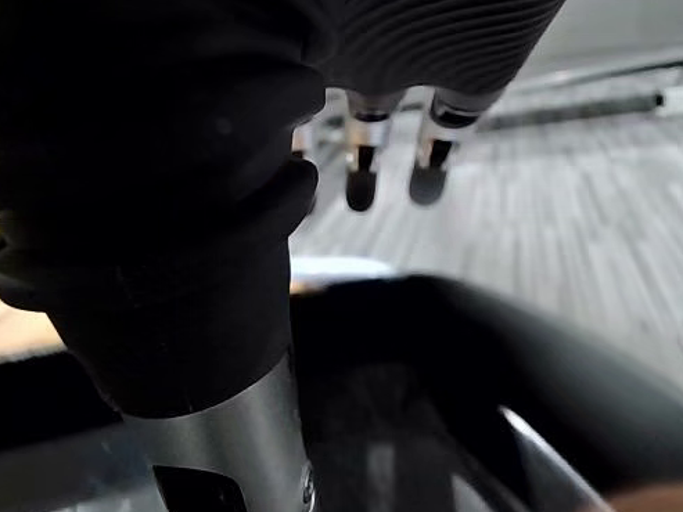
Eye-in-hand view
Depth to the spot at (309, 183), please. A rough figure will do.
approx. 73 mm
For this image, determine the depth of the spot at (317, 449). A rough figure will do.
approx. 163 mm
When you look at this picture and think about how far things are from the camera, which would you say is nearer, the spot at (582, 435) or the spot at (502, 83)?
the spot at (502, 83)
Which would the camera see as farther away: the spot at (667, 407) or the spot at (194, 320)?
the spot at (667, 407)
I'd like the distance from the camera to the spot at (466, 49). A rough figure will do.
approx. 85 mm
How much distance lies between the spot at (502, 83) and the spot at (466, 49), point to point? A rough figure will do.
approx. 23 mm
